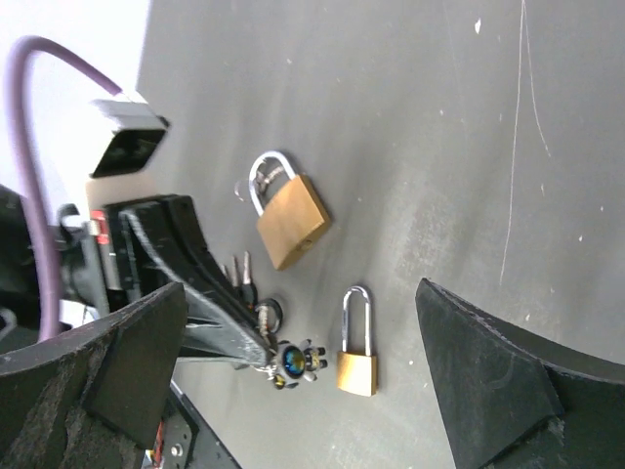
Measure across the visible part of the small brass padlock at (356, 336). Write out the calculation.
True span ≈ 7.5 cm
Edges: (356, 285), (356, 394)
Span in the image = 394 − 285 = 109 px
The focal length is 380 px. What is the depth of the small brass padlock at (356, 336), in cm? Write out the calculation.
Distance from the camera = focal length × true span ÷ span in the image = 380 × 7.5 ÷ 109 = 26.1 cm
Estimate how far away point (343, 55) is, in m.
0.30
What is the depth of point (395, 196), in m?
0.26
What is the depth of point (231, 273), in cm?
38.8
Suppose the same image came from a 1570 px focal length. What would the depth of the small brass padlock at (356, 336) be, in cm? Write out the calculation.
Distance from the camera = focal length × true span ÷ span in the image = 1570 × 7.5 ÷ 109 = 108.0 cm
